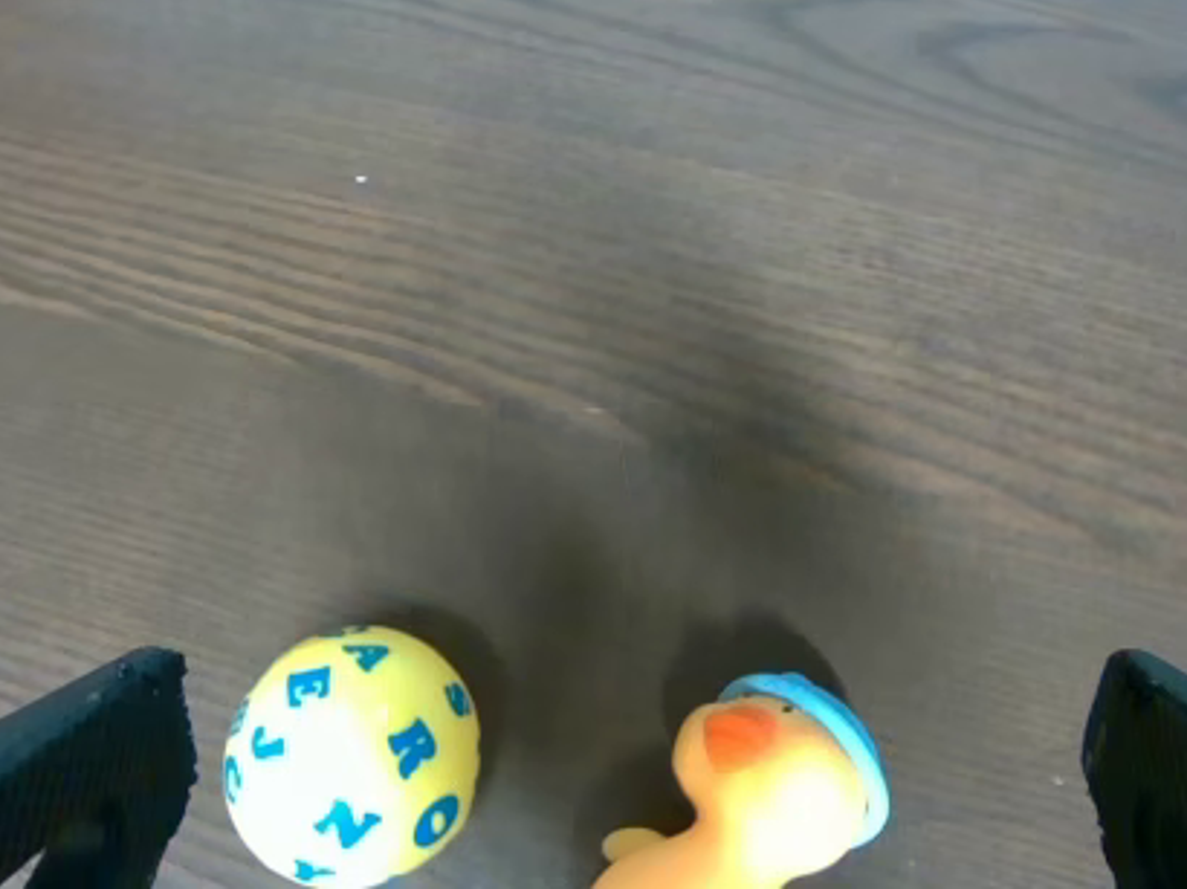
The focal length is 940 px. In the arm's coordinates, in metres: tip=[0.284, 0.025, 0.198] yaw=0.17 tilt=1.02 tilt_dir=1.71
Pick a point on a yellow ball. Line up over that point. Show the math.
Yellow ball: at (351, 739)
Where the gripper would land: (574, 871)
Error right in the image ≈ -0.056 m
Error up in the image ≈ 0.023 m
Image right, in the arm's axes = (cos(yaw), sin(yaw)) = (cos(0.17), sin(0.17)) = (0.986, 0.169)
Image up, in the arm's axes = (-sin(yaw), cos(yaw)) = (-0.169, 0.986)
Move = error right × image right + error up × image up = -0.056 × (0.986, 0.169) + 0.023 × (-0.169, 0.986) = (-0.059, 0.013) m
Target = tip + move = (0.284, 0.025) + (-0.059, 0.013) = (0.225, 0.038) m
Length of the move = √((-0.059)² + 0.013²) = 0.060 m
Lined up to begin with (within 0.02 m)? 0.060 ≥ 0.02, so no
